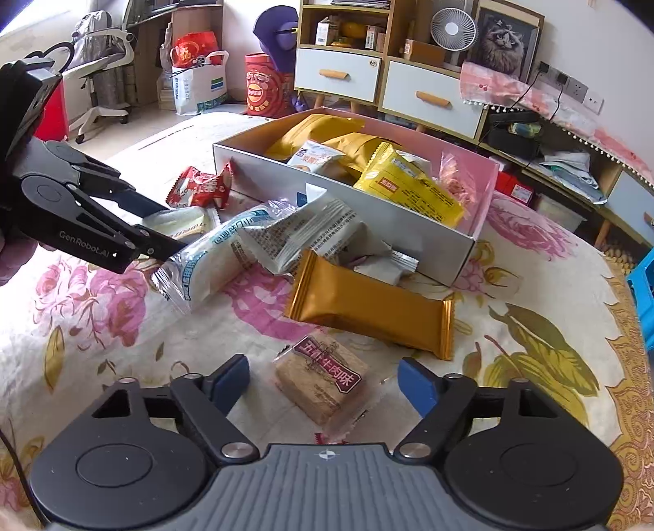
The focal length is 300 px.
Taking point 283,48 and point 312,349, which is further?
point 283,48

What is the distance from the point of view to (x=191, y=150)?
1.171ft

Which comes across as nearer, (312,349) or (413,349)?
(312,349)

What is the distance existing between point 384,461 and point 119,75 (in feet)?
8.646

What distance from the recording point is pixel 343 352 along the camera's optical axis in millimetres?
150

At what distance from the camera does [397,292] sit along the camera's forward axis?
0.594 feet

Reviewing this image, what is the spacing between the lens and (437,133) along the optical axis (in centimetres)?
100.1

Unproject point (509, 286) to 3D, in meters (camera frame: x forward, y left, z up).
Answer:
(0.230, -0.156, 0.002)

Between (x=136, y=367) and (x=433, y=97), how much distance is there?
3.687 ft

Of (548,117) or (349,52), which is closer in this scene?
(548,117)

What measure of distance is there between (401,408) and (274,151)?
0.965 feet

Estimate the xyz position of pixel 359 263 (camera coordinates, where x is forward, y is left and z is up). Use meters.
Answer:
(0.203, -0.020, 0.017)

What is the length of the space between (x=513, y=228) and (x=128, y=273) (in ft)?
1.257

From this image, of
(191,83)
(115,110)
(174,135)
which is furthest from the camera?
(115,110)

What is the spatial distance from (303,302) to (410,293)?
2.66 inches

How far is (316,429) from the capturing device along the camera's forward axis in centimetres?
14.1

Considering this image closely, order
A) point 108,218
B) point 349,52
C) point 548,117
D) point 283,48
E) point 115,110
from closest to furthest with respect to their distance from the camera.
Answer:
point 108,218
point 548,117
point 349,52
point 283,48
point 115,110

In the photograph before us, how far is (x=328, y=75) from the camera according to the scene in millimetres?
982

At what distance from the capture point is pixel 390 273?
0.199 meters

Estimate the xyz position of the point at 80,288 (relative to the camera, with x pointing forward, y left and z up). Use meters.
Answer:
(0.188, 0.204, 0.000)

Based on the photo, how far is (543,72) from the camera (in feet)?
2.413

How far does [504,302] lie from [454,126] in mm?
963

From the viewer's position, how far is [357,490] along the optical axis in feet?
0.147
